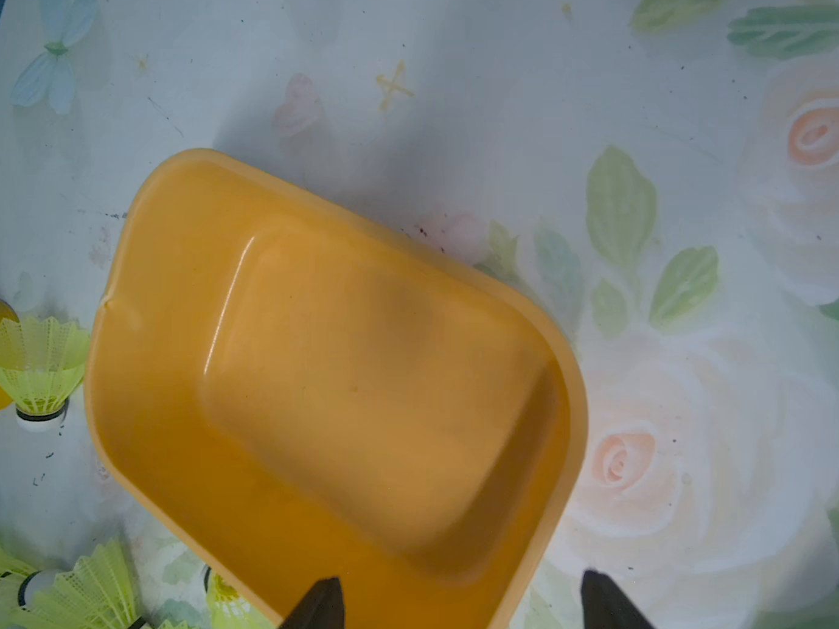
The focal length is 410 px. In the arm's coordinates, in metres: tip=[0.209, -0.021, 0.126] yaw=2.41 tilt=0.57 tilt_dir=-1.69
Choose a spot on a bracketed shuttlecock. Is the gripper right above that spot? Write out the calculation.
Bracketed shuttlecock: pixel (82, 611)
Where the gripper would land: (533, 463)
Offset right in the image ~ -0.298 m
Offset up in the image ~ -0.113 m
Image right, in the arm's axes = (cos(yaw), sin(yaw)) = (cos(2.41), sin(2.41)) = (-0.744, 0.668)
Image up, in the arm's axes = (-sin(yaw), cos(yaw)) = (-0.668, -0.744)
Move = offset right * image right + offset up * image up = -0.298 * (-0.744, 0.668) + (-0.113) * (-0.668, -0.744) = (0.297, -0.115) m
Goal = tip + move = (0.209, -0.021) + (0.297, -0.115) = (0.506, -0.136) m
Length of the move = sqrt(0.297**2 + (-0.115)**2) = 0.318 m
Lined up (within 0.02 m)? 0.318 >= 0.02, so no
